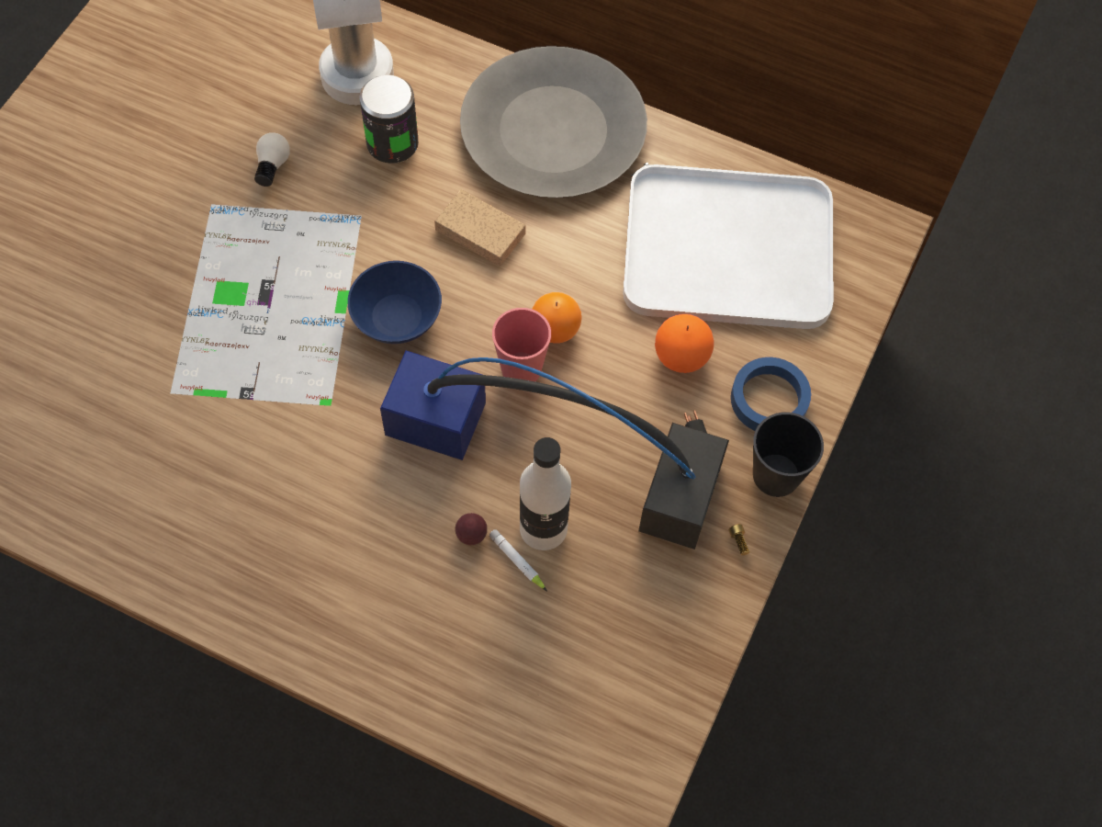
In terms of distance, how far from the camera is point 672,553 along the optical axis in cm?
180.0

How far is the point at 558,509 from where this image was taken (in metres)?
1.693

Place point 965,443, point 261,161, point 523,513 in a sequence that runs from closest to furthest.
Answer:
point 523,513, point 261,161, point 965,443

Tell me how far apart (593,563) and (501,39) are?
116.0cm

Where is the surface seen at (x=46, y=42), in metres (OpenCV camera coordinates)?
(-1.089, -0.800, 3.129)

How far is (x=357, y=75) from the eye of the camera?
207.1 centimetres

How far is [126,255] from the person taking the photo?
77.83 inches

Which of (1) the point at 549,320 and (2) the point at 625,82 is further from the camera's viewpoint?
(2) the point at 625,82

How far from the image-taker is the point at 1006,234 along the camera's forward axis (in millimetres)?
2960

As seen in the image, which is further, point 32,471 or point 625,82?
point 625,82

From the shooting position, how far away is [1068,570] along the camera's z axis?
2636 millimetres

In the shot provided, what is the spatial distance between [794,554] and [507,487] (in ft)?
3.148

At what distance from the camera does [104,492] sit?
1.820 m

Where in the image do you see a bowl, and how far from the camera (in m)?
(394, 301), 1.949 m

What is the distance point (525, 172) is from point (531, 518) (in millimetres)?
567

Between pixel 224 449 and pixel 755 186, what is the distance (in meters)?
0.819

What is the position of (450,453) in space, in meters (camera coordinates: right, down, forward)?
(-0.128, 0.051, 1.842)

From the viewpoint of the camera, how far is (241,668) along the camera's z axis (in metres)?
1.733
